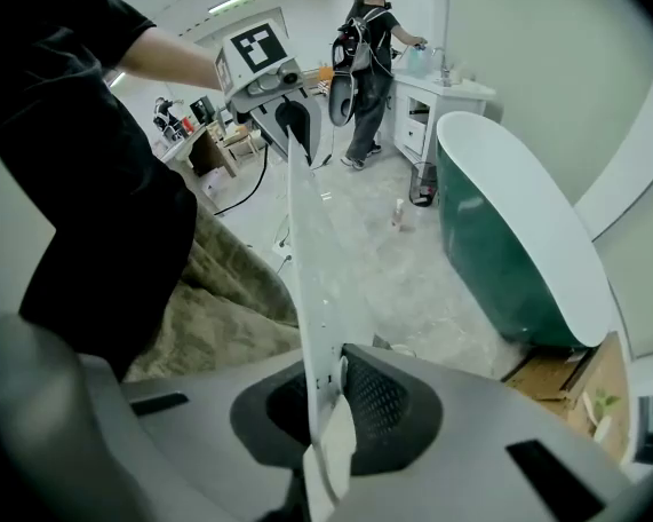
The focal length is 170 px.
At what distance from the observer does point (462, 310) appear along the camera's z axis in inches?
33.83

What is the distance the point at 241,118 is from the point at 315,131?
11.1 cm

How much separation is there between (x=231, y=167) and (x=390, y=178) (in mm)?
1876

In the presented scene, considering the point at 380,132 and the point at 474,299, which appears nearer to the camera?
the point at 474,299

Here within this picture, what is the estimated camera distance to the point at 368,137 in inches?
55.31

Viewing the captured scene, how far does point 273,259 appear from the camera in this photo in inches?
50.34

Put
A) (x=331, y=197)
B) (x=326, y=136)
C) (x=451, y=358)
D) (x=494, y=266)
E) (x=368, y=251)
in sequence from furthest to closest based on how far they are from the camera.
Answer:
(x=326, y=136) → (x=331, y=197) → (x=368, y=251) → (x=451, y=358) → (x=494, y=266)

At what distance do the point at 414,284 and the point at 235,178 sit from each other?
7.583 ft

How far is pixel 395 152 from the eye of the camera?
163.3cm

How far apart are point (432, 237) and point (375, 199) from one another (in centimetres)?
55.7

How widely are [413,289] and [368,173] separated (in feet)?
3.83

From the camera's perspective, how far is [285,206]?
1.53 m

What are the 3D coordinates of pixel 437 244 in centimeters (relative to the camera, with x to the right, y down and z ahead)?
(78.0, -11.9, 108.1)

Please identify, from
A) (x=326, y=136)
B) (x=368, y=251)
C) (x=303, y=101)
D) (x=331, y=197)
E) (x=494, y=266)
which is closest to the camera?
(x=303, y=101)

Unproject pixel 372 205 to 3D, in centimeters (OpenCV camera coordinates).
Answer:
(36.9, -45.5, 134.7)

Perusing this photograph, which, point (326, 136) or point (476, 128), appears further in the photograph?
point (326, 136)

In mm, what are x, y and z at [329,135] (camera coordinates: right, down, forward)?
(21, -1678, 2036)

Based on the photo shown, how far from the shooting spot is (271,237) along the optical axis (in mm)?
1391

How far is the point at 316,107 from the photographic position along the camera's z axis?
200 millimetres

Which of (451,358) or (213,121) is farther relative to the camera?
(213,121)

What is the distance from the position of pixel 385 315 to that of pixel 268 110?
3.388ft

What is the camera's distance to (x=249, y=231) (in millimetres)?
1473

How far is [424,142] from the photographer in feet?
3.34
